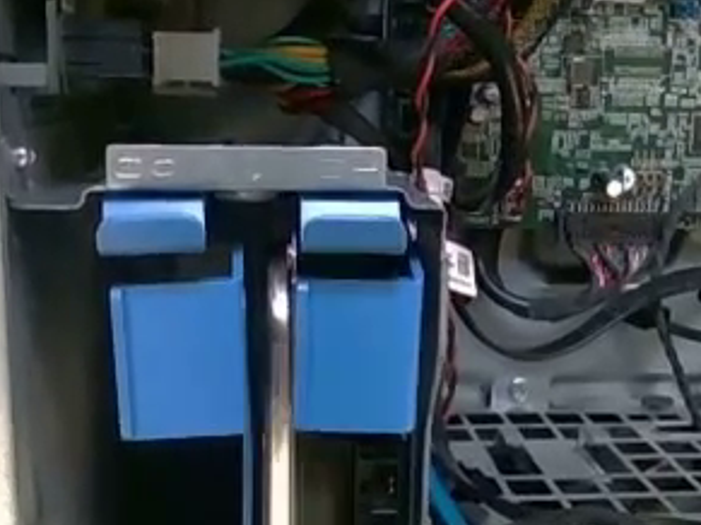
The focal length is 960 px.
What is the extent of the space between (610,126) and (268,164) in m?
0.174

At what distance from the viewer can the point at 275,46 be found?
0.726 ft

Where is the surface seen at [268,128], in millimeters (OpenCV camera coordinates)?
(-21, -34, 247)

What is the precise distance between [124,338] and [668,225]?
20.1 cm

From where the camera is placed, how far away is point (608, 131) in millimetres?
296

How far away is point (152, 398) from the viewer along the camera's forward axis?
155 mm

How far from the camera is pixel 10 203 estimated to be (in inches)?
5.54

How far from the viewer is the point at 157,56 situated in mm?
186

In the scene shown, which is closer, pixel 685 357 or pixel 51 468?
pixel 51 468

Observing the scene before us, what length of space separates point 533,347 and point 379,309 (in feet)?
0.464

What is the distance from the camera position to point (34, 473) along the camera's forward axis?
15.7cm

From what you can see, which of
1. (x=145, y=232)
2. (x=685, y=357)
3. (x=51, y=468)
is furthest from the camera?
(x=685, y=357)

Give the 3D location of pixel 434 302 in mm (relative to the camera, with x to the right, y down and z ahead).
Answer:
(14, 7, 160)

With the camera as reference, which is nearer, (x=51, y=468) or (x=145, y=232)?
(x=145, y=232)

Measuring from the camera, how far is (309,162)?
0.496 ft

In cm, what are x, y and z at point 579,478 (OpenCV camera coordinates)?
(6.2, 5.9, 26.1)

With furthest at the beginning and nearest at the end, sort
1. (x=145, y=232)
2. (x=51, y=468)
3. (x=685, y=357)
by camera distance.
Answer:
(x=685, y=357)
(x=51, y=468)
(x=145, y=232)

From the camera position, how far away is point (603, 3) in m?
0.289

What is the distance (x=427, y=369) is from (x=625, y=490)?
118 millimetres

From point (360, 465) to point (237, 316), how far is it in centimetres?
3.4

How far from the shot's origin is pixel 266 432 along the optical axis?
164mm

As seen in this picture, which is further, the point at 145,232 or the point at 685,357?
the point at 685,357

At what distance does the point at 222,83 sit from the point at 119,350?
0.083m
